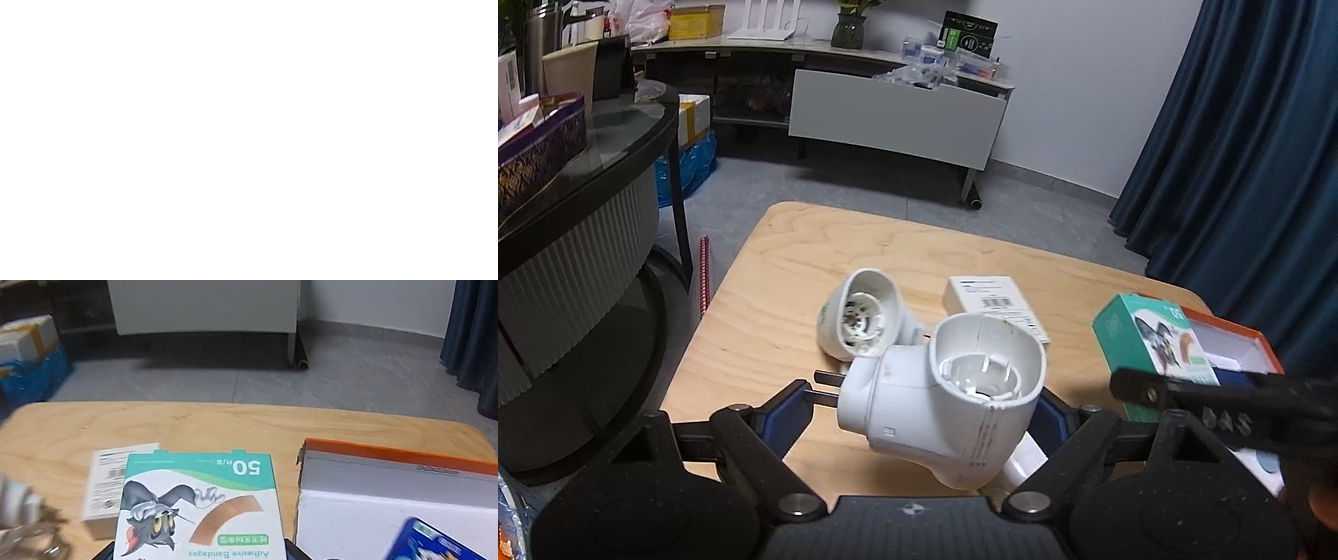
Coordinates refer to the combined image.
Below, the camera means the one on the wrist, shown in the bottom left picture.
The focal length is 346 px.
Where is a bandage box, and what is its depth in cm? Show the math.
Position in the image: (198, 534)
Endpoints: (114, 546), (285, 552)
Size in pixels = √((285 - 114)² + (552 - 546)²) = 171 px
True size ≈ 6.0 cm
Distance = focal length × true size / size in pixels = 346 × 6.0 / 171 = 12.1 cm
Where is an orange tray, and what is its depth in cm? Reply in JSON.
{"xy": [423, 467], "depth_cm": 21.5}
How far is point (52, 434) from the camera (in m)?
0.350
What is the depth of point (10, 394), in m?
1.045
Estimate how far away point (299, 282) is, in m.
0.880
